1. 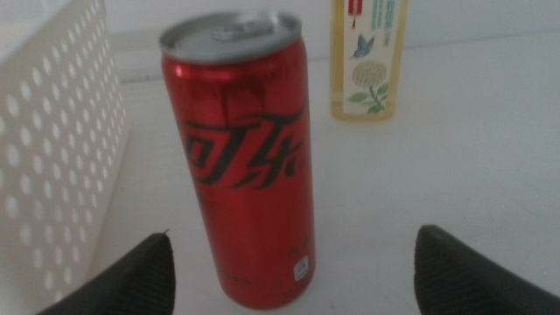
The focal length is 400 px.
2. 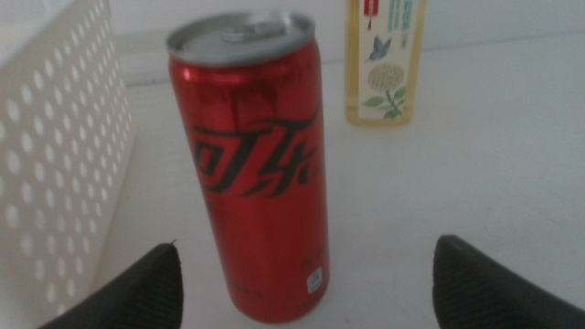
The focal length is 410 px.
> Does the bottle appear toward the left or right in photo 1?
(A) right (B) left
(A)
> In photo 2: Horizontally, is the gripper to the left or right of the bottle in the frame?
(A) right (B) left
(B)
